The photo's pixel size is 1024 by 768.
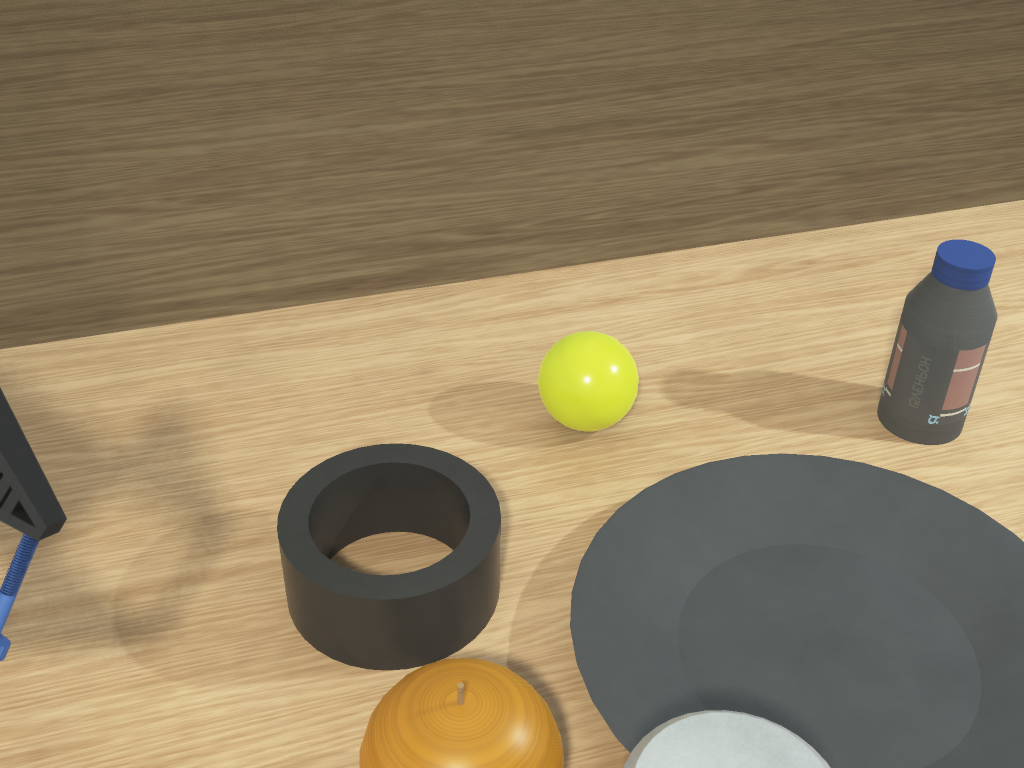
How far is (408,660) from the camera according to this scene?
22.14 inches

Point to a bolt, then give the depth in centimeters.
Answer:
(14, 584), 34.2 centimeters

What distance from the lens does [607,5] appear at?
3001mm

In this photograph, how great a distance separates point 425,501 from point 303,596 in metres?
0.089

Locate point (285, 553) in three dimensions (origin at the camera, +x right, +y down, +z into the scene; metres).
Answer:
(-0.103, 0.077, 0.557)

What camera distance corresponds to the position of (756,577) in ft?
1.999

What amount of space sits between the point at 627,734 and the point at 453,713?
0.095m

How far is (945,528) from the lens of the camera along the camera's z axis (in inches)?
24.53

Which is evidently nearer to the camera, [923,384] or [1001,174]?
[923,384]

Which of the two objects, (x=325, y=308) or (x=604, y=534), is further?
(x=325, y=308)

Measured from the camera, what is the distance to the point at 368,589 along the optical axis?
21.26 inches

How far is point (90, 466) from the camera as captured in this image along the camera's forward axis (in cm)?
67.2

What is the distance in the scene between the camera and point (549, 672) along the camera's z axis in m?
0.566

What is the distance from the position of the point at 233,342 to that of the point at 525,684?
36.5 cm

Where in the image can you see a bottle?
(940, 346)

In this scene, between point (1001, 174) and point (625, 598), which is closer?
point (625, 598)

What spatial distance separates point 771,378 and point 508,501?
19.5cm

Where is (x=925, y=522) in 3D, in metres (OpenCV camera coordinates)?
(0.212, 0.071, 0.628)

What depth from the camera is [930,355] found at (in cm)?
66.4
